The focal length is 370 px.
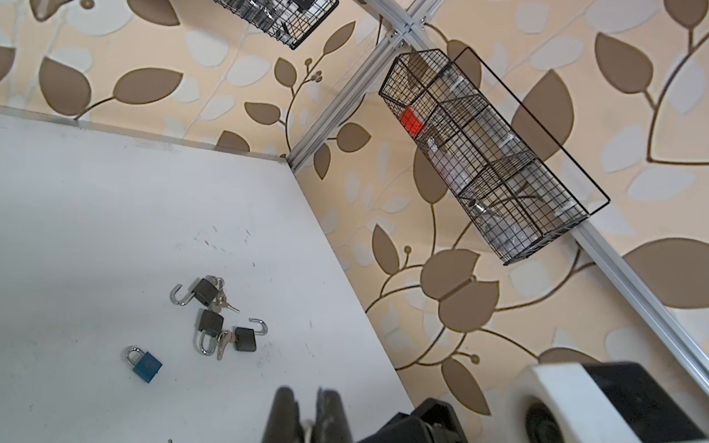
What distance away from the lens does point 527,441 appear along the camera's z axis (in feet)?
0.459

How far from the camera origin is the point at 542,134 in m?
0.683

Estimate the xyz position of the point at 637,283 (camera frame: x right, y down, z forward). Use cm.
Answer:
(40.5, 8.2, 59.8)

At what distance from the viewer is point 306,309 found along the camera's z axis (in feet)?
2.236

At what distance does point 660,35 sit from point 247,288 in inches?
28.90

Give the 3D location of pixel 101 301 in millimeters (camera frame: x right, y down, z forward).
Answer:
(-313, 92, 429)

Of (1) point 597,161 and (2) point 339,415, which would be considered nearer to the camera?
(2) point 339,415

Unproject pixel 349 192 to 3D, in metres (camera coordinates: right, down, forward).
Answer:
(-0.018, -0.067, 0.920)

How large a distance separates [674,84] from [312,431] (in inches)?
29.07

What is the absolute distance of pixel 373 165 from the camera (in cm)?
88.1

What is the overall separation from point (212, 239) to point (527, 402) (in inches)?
22.23

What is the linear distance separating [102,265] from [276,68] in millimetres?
470

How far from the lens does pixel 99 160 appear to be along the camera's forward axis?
0.535 meters

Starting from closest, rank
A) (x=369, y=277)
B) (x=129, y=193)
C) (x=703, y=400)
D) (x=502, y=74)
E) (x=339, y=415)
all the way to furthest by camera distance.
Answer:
(x=339, y=415) < (x=129, y=193) < (x=703, y=400) < (x=502, y=74) < (x=369, y=277)

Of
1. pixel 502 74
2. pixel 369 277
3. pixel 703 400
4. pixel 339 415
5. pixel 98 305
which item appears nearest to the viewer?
pixel 339 415

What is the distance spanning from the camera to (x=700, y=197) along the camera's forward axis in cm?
58.5

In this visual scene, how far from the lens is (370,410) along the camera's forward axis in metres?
0.656

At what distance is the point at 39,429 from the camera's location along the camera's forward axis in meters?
0.328

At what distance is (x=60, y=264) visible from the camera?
416 mm

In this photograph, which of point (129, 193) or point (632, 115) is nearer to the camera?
point (129, 193)

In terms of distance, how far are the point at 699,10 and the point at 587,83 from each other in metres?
0.149

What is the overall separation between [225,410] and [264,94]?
0.560 meters
